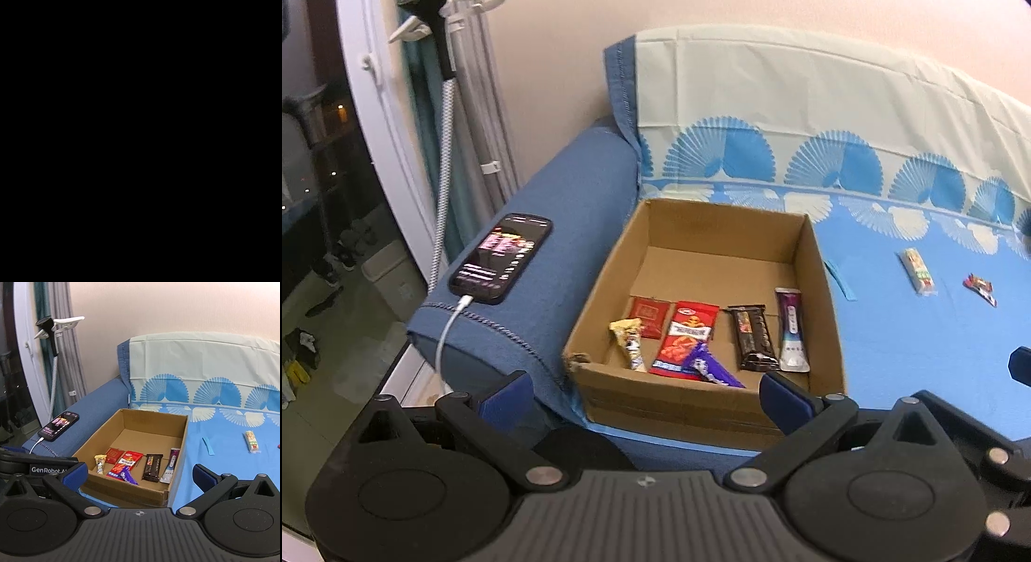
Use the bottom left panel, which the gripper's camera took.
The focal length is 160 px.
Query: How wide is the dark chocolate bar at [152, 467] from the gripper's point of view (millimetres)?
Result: Around 46 mm
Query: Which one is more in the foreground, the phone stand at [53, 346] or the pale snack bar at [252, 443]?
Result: The pale snack bar
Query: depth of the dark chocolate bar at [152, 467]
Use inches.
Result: Around 18.6 in
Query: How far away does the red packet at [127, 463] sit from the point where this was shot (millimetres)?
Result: Around 511 mm
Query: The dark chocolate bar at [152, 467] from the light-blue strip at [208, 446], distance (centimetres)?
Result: Around 26.0 cm
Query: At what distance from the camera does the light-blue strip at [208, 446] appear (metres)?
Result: Around 0.589 m
